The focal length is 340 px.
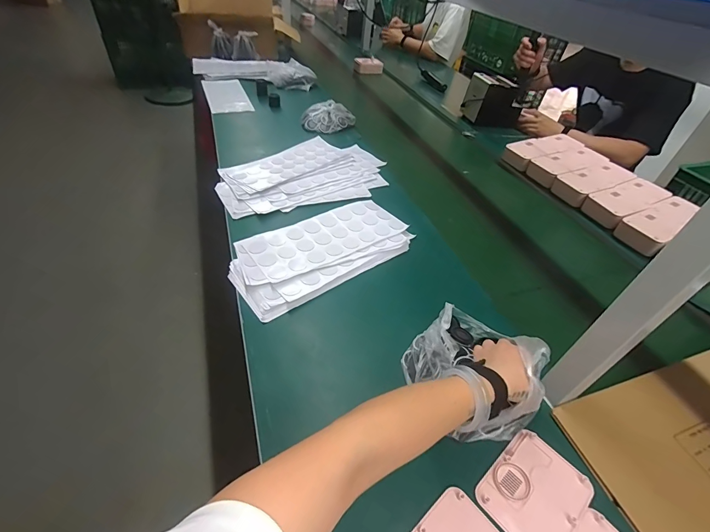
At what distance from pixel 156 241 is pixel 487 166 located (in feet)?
5.16

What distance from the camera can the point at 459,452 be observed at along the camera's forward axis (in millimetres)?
441

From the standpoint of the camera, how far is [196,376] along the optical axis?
1.28 metres

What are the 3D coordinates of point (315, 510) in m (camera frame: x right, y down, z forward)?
(-0.027, 0.167, 0.235)

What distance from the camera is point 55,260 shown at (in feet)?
3.78

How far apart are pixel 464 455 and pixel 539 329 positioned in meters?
0.28

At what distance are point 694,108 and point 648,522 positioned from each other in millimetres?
1327

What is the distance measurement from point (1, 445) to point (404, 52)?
2.41 metres

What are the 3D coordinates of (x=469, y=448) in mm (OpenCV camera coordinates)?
(149, 237, 447)

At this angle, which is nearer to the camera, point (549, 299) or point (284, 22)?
point (549, 299)

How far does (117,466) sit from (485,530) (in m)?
0.97

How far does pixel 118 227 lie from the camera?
5.118 ft

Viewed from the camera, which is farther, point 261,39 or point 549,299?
point 261,39

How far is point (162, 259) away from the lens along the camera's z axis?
1.59m

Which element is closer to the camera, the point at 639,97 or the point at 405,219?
the point at 405,219

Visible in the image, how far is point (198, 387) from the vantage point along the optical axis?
4.094 feet

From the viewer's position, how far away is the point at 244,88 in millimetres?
1347

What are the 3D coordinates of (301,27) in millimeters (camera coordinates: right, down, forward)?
(-373, -1668, 2408)

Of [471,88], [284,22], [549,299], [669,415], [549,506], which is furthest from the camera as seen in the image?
[284,22]

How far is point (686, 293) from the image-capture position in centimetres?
34.7

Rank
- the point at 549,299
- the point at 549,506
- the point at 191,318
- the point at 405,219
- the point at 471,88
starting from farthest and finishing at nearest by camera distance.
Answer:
the point at 191,318, the point at 471,88, the point at 405,219, the point at 549,299, the point at 549,506

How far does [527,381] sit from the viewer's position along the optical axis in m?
0.41

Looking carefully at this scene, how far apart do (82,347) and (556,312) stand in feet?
3.84
